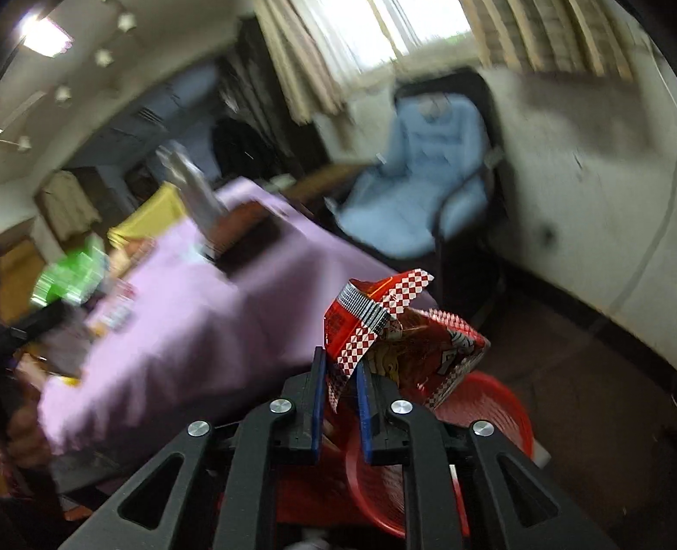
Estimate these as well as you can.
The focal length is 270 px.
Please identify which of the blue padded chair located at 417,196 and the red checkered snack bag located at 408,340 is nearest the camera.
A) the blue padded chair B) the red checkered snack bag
B) the red checkered snack bag
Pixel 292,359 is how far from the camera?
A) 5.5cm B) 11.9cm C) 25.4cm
C) 25.4cm
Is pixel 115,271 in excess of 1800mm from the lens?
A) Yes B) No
B) No
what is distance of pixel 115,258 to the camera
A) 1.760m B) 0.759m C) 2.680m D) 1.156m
B) 0.759m
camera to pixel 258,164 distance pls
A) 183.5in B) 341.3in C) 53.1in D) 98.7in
D) 98.7in
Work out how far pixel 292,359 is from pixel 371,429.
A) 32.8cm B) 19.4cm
B) 19.4cm
